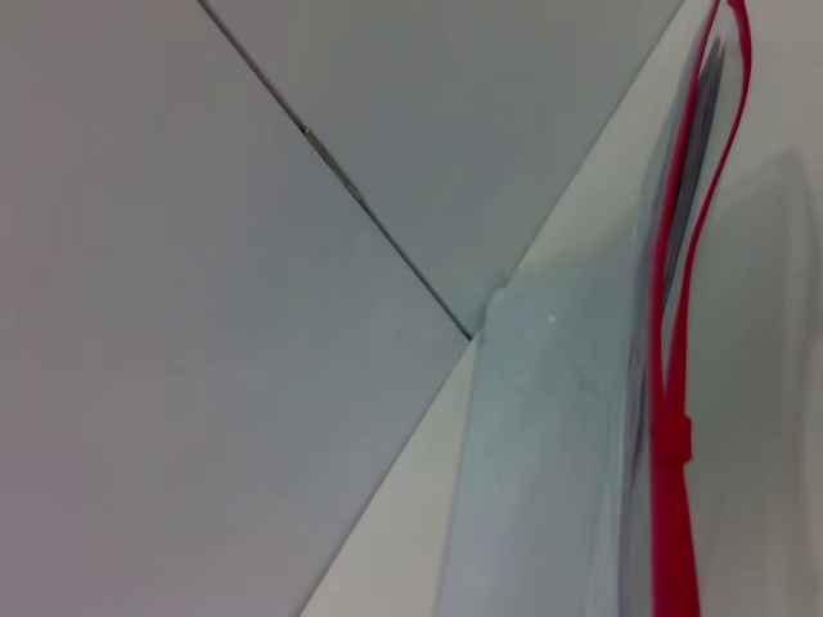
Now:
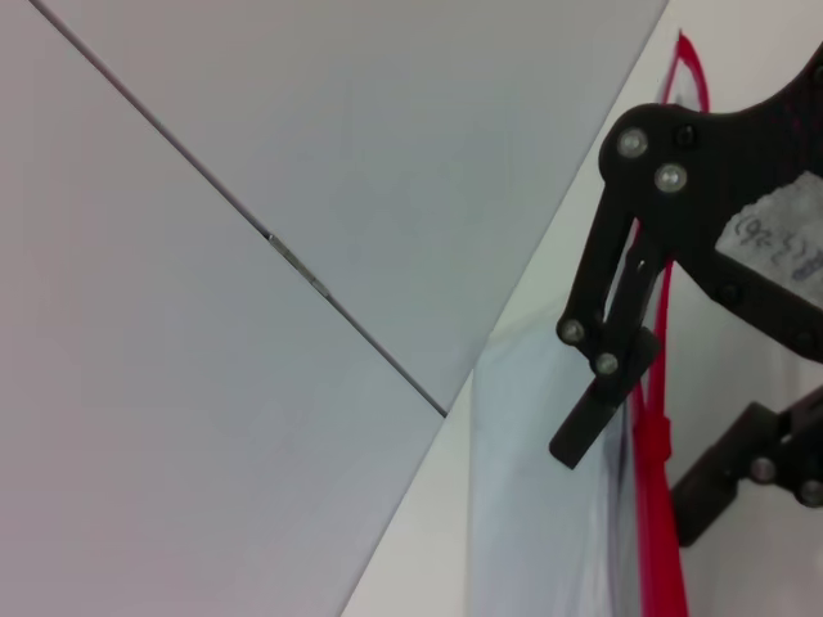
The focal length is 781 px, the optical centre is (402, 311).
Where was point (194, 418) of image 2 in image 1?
[220, 310]
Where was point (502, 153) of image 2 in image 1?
[547, 71]
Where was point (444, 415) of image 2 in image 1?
[468, 338]
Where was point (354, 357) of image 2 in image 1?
[382, 268]
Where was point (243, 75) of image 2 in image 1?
out of view
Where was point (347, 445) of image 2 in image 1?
[369, 355]
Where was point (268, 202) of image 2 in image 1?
[306, 94]
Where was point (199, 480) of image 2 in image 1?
[221, 372]
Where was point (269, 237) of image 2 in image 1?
[305, 131]
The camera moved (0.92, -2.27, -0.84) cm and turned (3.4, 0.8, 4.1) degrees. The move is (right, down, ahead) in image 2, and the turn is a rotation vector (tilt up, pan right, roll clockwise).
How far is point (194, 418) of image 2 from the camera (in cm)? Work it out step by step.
Same point in image 1: (220, 310)
Lens distortion: small
Without the rotation = (220, 310) rotated by (-3.4, -0.8, -4.1) degrees = (210, 370)
Parallax in y = 370 - 418 = -48 px
Pixels from centre = 370 - 311 = 59 px
Depth = (focal length · move down - pixels from centre · move ahead) / parallax = (781 · (-2.27) - 59 · (-0.84)) / (-48) = (-1772.87 - (-49.56)) / (-48) = -1723.31 / (-48) = 35.9 cm
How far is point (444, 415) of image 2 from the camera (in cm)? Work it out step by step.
Same point in image 1: (468, 338)
Lens distortion: small
Without the rotation = (468, 338) rotated by (-3.4, -0.8, -4.1) degrees = (461, 380)
Parallax in y = 380 - 415 = -35 px
Pixels from centre = 380 - 311 = 69 px
Depth = (focal length · move down - pixels from centre · move ahead) / parallax = (781 · (-2.27) - 69 · (-0.84)) / (-35) = (-1772.87 - (-57.96)) / (-35) = -1714.91 / (-35) = 49.0 cm
